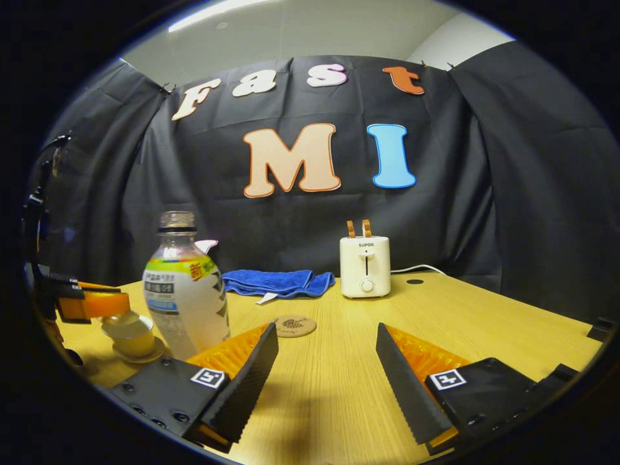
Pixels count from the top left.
| the folded blue towel at pixel (276,282) depth estimate | 60.4 cm |
| farther from lens, the round coaster at pixel (294,325) or point (203,209) | point (203,209) |
| the white toaster at pixel (365,265) depth (from camera) | 48.2 cm |
| point (403,343) camera depth | 10.7 cm |
